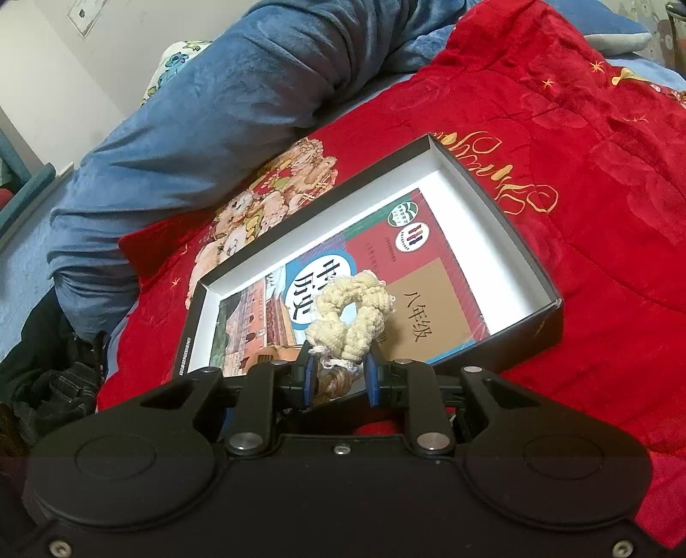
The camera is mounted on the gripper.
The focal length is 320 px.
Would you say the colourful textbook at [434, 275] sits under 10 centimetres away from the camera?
nope

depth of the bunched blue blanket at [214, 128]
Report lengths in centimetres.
about 49.9 centimetres

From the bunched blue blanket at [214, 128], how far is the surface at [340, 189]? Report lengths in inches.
about 13.2 inches

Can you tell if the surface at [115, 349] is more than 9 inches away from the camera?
yep

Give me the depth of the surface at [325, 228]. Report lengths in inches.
about 13.0 inches

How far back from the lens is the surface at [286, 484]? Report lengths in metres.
about 0.044 metres

